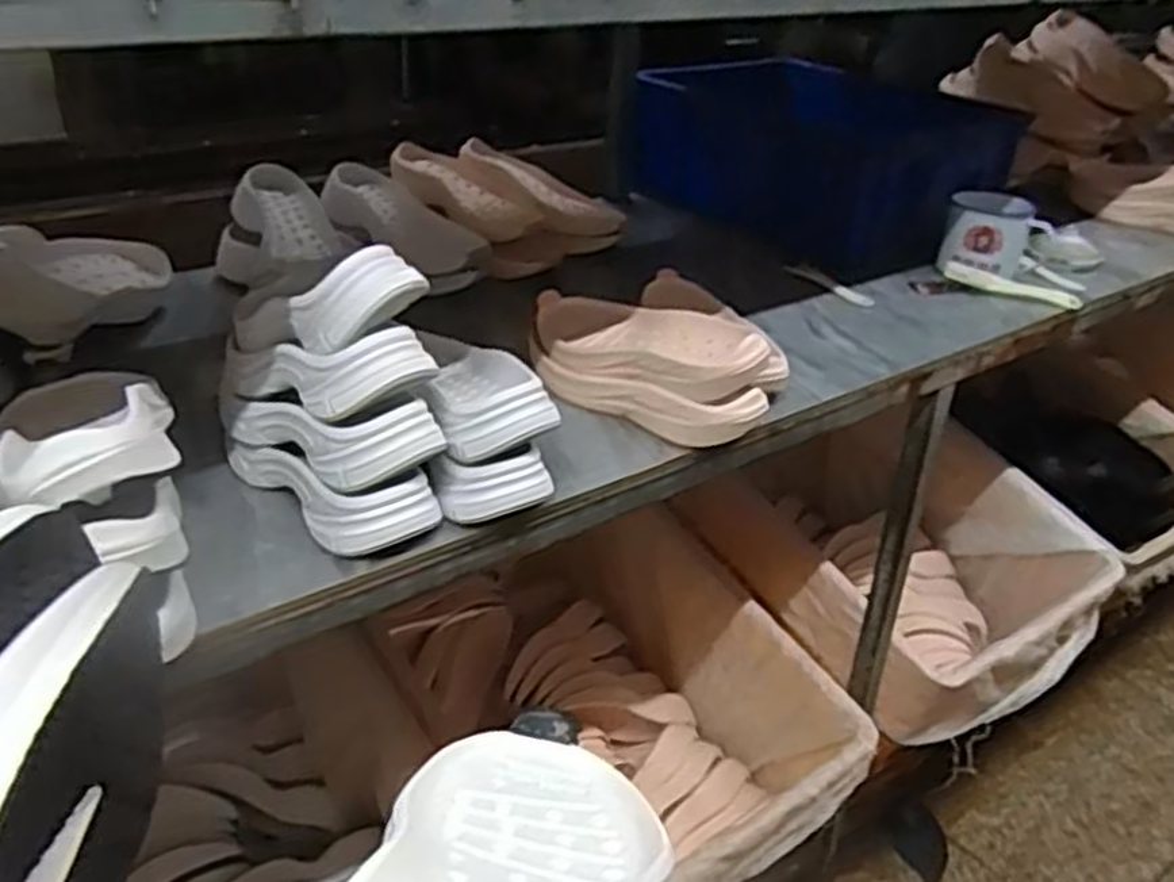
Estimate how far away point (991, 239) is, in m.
1.19
